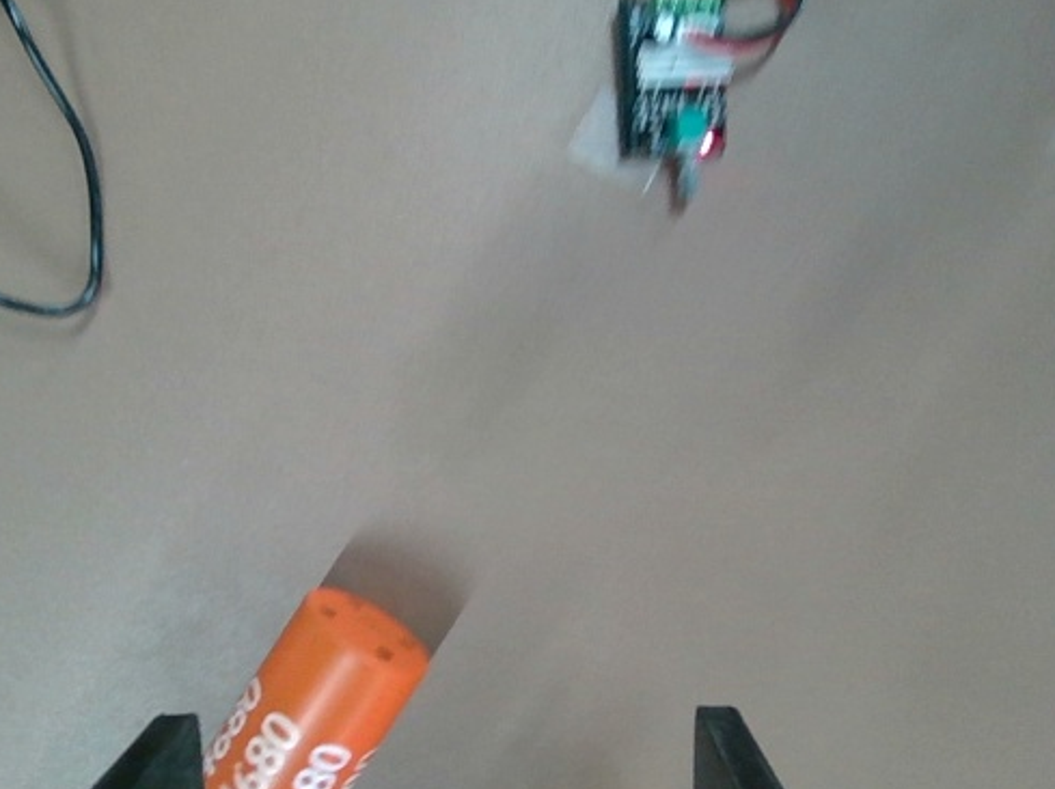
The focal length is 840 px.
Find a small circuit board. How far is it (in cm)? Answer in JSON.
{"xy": [674, 65], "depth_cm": 26.4}
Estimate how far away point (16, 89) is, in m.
0.263
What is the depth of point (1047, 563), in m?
0.296
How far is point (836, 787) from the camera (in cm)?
29.7
